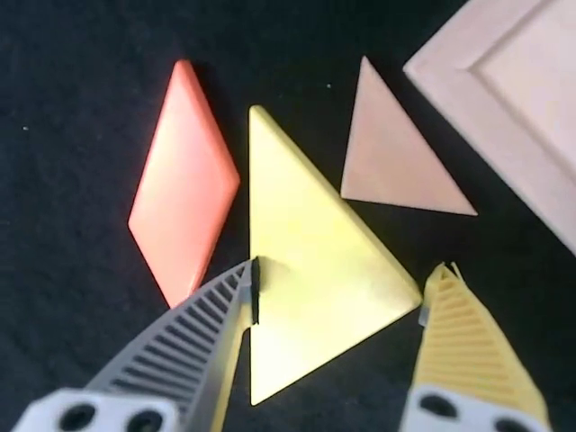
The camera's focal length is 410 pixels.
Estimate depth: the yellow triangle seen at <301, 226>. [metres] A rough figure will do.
~0.11 m
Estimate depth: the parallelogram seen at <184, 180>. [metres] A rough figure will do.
~0.10 m
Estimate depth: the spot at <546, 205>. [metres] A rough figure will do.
~0.10 m
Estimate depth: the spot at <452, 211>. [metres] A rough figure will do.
~0.10 m
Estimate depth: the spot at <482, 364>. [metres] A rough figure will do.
~0.08 m
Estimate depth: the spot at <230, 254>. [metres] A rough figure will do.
~0.11 m
